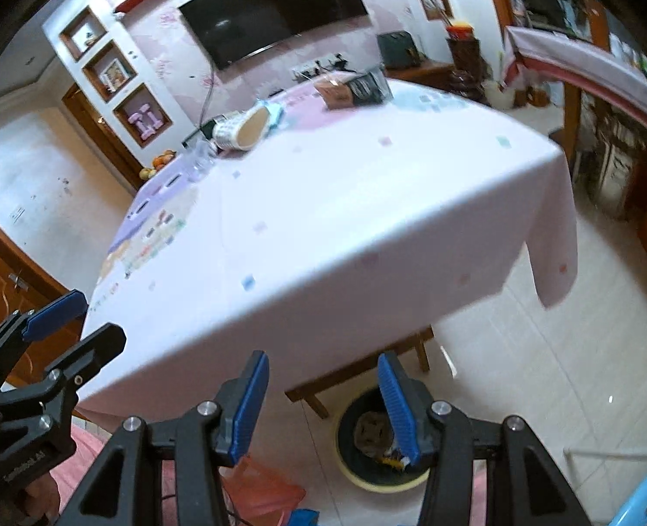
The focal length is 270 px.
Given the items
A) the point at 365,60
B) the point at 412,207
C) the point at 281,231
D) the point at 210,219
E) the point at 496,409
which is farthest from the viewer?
the point at 365,60

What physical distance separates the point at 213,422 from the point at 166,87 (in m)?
1.886

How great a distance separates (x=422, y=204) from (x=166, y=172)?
0.646 m

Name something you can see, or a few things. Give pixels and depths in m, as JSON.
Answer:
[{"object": "wooden table leg", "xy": [315, 406], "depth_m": 0.663}, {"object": "pink stool", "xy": [265, 488], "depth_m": 0.503}]

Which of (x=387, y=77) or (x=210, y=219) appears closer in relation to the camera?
(x=210, y=219)

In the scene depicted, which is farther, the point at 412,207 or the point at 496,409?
the point at 496,409

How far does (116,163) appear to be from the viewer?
2.354 meters

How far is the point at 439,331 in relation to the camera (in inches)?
28.67

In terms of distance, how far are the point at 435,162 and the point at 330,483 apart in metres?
0.799

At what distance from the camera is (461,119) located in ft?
0.752

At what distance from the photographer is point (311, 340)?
0.217 metres

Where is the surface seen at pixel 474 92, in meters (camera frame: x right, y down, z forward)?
(0.929, -1.090, 1.209)

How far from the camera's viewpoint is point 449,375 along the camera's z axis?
637 mm

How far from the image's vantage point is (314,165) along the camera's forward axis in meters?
0.259

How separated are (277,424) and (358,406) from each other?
38.2 cm

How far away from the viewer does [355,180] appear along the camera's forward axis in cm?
21.7

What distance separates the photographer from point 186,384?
21.0cm

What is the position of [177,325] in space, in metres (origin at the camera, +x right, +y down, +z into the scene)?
(-0.123, 0.050, 0.195)
